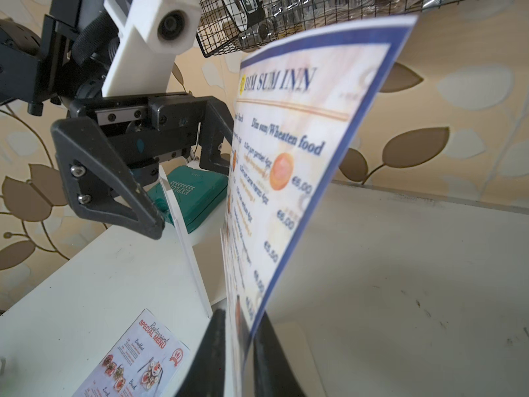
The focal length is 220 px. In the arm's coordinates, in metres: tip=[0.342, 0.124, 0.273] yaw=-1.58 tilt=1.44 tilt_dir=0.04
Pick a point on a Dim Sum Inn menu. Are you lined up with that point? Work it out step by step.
Dim Sum Inn menu: at (292, 172)
Spot straight below the gripper: (238, 321)
Error right in the picture ≈ 0.034 m
Error up in the picture ≈ 0.005 m
Picture right, in the arm's axes = (cos(yaw), sin(yaw)) = (cos(-1.58), sin(-1.58)) = (-0.009, -1.000)
Picture up, in the arm's axes = (-sin(yaw), cos(yaw)) = (1.000, -0.009)
Move = error right × picture right + error up × picture up = 0.034 × (-0.009, -1.000) + 0.005 × (1.000, -0.009) = (0.005, -0.034) m
New position = tip + move = (0.342, 0.124) + (0.005, -0.034) = (0.347, 0.090) m
Length of the move = √(0.005² + (-0.034)²) = 0.034 m
Lined up (within 0.02 m)? 0.034 ≥ 0.02, so no
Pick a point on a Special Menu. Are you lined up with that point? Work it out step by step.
Special Menu: at (138, 357)
Spot straight below the gripper: (238, 321)
Error right in the picture ≈ -0.267 m
Error up in the picture ≈ 0.114 m (measured parallel to the ground, though from here the point appears below the landing spot)
Picture right, in the arm's axes = (cos(yaw), sin(yaw)) = (cos(-1.58), sin(-1.58)) = (-0.009, -1.000)
Picture up, in the arm's axes = (-sin(yaw), cos(yaw)) = (1.000, -0.009)
Move = error right × picture right + error up × picture up = -0.267 × (-0.009, -1.000) + 0.114 × (1.000, -0.009) = (0.116, 0.266) m
New position = tip + move = (0.342, 0.124) + (0.116, 0.266) = (0.458, 0.390) m
Length of the move = √(0.116² + 0.266²) = 0.290 m
Lined up (within 0.02 m)? 0.290 ≥ 0.02, so no
